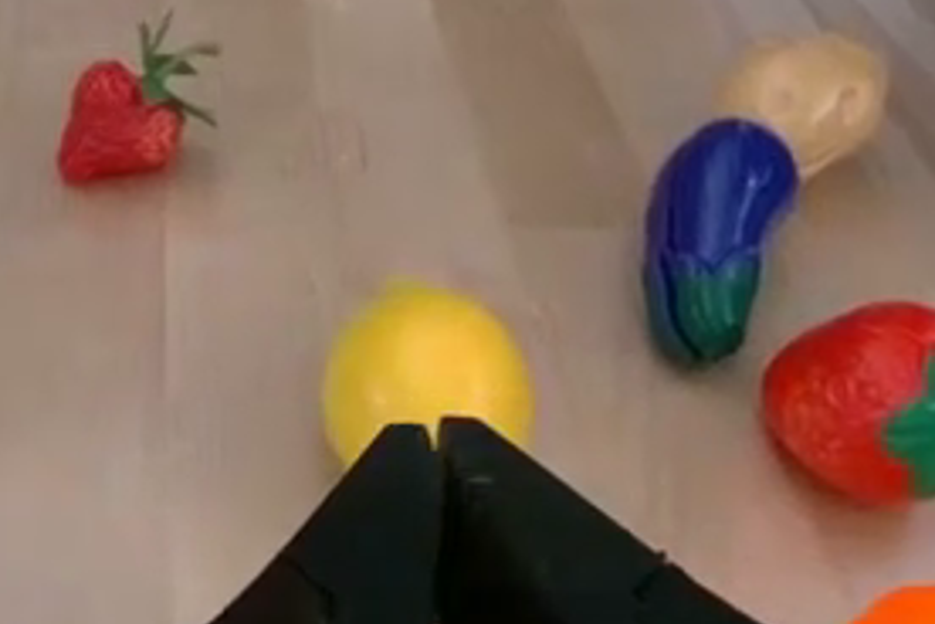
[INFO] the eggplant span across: 29 millimeters
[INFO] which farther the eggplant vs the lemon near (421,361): the eggplant
